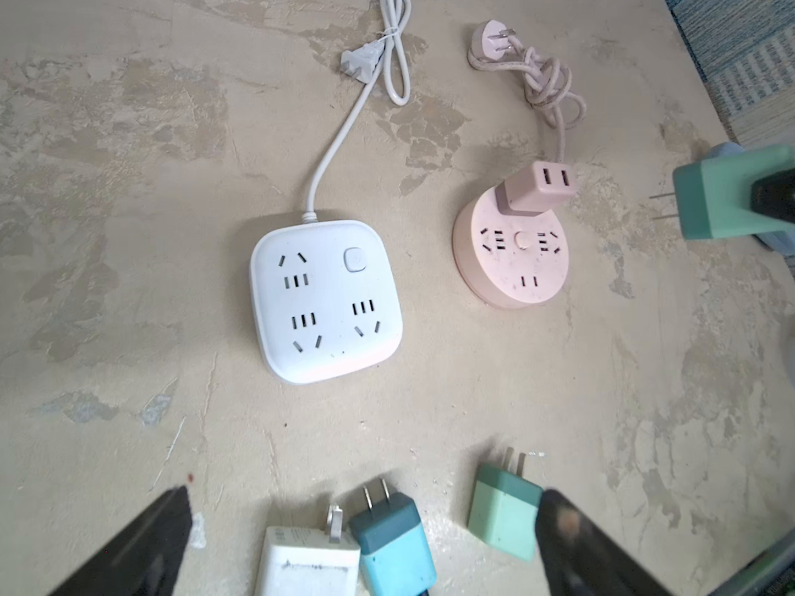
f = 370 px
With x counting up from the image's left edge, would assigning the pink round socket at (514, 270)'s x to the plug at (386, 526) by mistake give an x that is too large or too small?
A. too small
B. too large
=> B.
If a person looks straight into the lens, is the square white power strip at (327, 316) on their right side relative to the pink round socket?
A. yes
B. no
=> A.
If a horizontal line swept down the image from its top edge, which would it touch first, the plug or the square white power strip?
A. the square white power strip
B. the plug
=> A.
